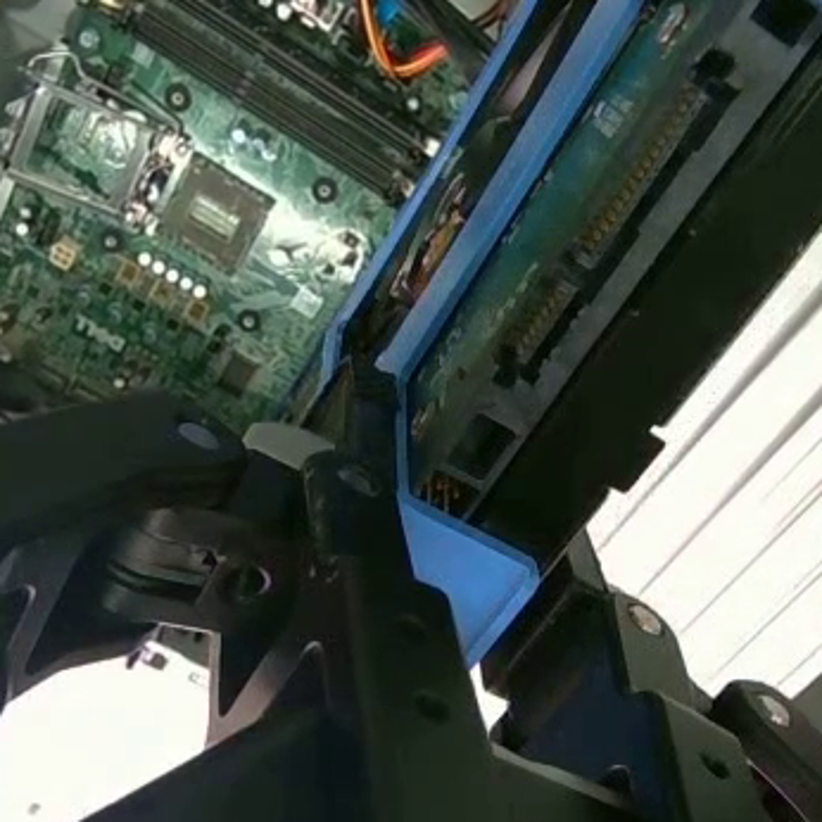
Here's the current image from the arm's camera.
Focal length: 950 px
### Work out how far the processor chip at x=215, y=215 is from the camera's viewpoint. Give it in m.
0.440 m from the camera.

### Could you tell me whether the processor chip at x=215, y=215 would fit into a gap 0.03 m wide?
no

